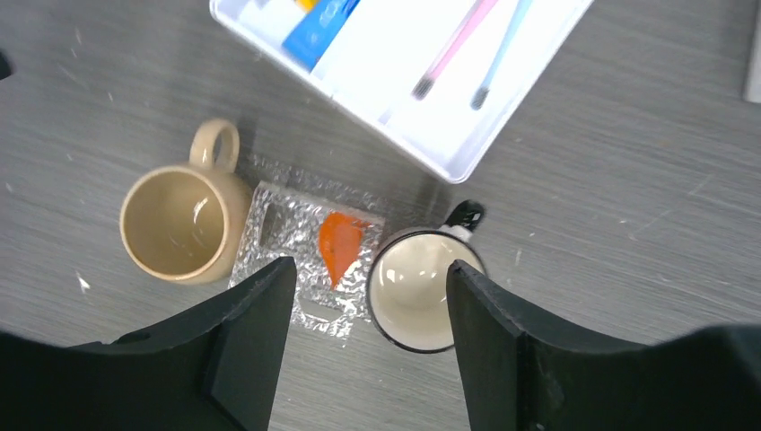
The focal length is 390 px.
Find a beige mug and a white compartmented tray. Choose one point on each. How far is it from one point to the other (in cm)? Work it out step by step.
Beige mug: at (186, 206), depth ~ 34.7 cm
White compartmented tray: at (392, 38), depth ~ 36.7 cm
Difference in the image plane ~ 24.6 cm
Depth difference = 36.7 - 34.7 = 2.0 cm
Straight-line distance = sqrt(difference in the image plane**2 + depth difference**2) = sqrt(24.6**2 + 2.0**2) = 24.7 cm
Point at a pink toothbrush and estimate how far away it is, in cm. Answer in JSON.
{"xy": [452, 44], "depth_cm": 36.6}
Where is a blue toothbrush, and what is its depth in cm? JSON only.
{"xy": [516, 21], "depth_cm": 36.3}
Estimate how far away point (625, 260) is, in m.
0.371
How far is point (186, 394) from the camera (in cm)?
6.6
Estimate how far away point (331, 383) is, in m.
0.385
